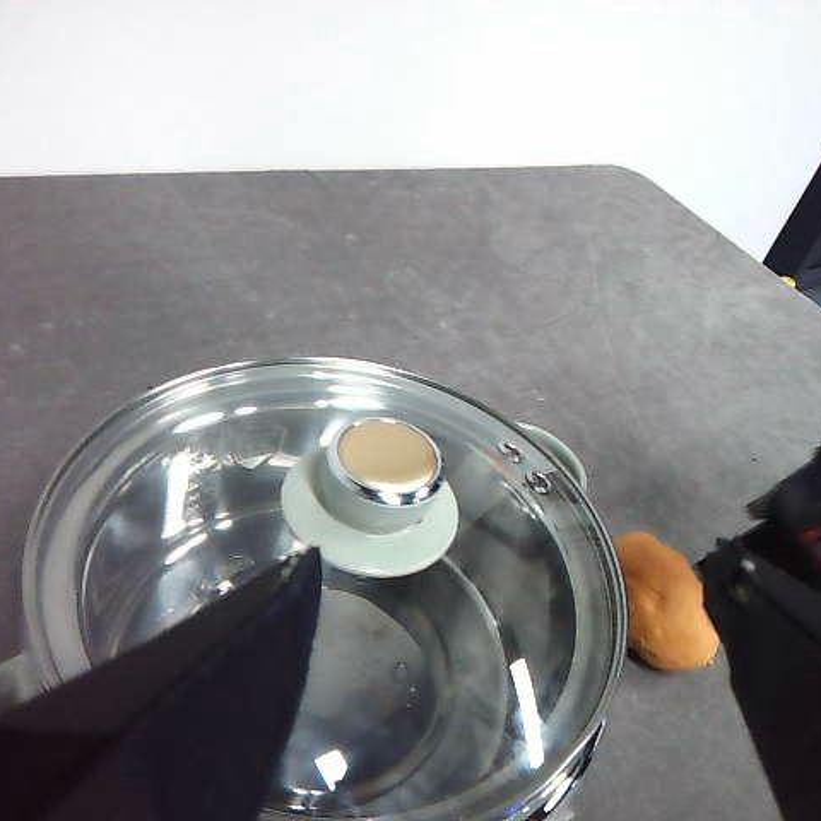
**Question:** Exercise: find the lateral displacement from the fingertips to the potato at [666, 601]. No need to be exact.
**Answer:** Right 9 centimeters

**Question:** Which way should the end effector shift to line up with the knob at [375, 488], left or right?
**Answer:** Left

**Question:** What distance along the pointing axis separates the jaws from the knob at [375, 488]? No need to be exact.
**Answer:** Around 14 centimeters

**Question:** Give the depth of the potato at [666, 601] relative to the camera. No need to be exact.
**Answer:** Around 48 centimeters

**Question:** Vertically, in the tool's frame, how far is it from the tool tip's line to the potato at [666, 601]? No need to be exact.
**Answer:** Down 21 centimeters

